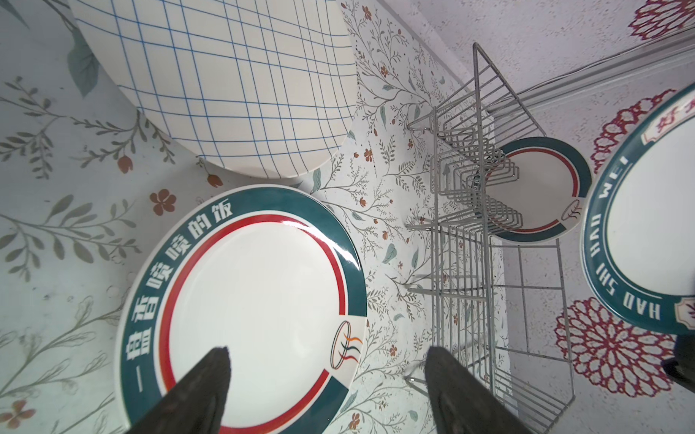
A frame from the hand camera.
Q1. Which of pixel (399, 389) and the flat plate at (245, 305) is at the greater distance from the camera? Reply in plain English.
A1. Of pixel (399, 389) and the flat plate at (245, 305), the one with the larger depth is pixel (399, 389).

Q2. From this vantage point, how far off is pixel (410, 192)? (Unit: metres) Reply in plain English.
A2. The range from the camera to pixel (410, 192) is 0.391 meters.

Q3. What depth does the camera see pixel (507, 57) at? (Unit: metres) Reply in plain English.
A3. The range from the camera to pixel (507, 57) is 0.566 meters.

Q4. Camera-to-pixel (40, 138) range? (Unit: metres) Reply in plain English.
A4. In camera coordinates, pixel (40, 138) has a depth of 0.132 meters.

